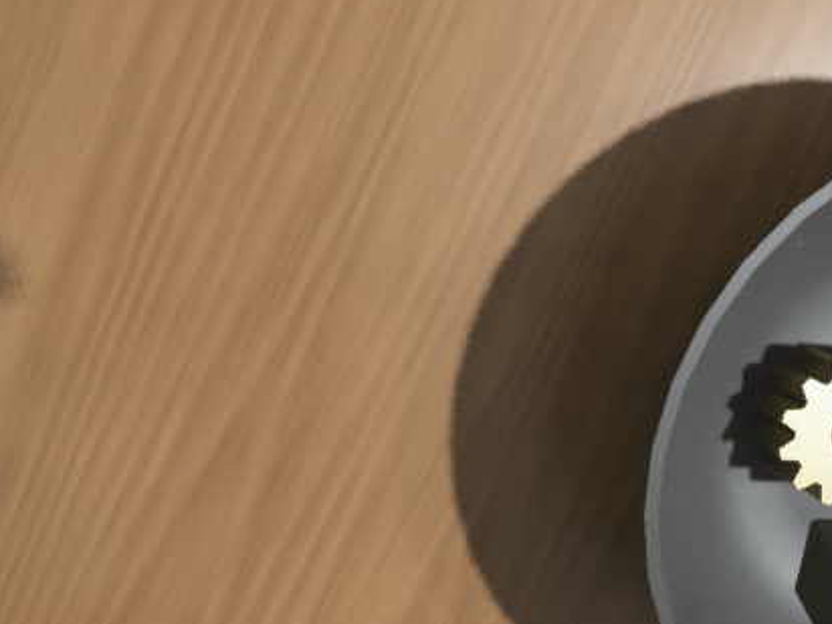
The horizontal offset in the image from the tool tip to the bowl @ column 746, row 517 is 0.097m to the right.
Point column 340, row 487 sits 0.130m from the gripper's fingertips.
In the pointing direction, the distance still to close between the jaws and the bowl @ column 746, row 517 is 0.114m.
